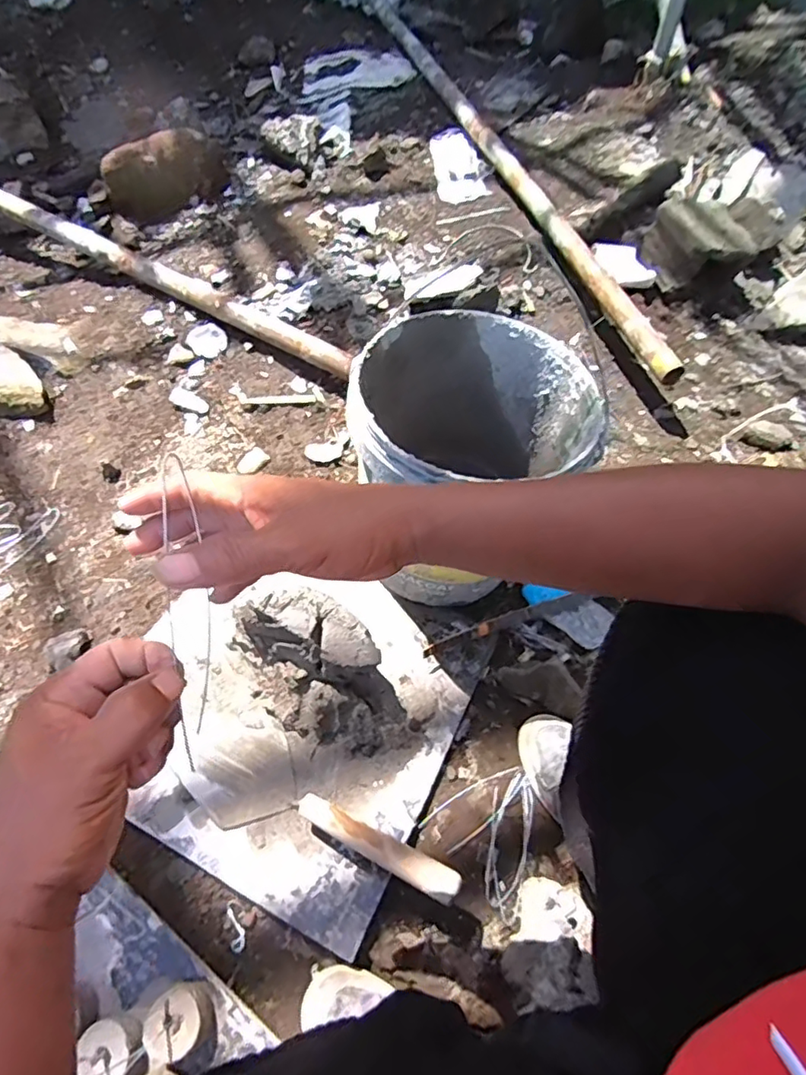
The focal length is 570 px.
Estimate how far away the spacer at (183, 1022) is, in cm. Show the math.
Opposite edges: (178, 982), (178, 1066)
Physical size ≈ 8.3 cm
Size in pixels = 1066 − 982 = 84 px
Depth = focal length × physical size ÷ size in pixels = 570 × 8.3 ÷ 84 = 56.3 cm
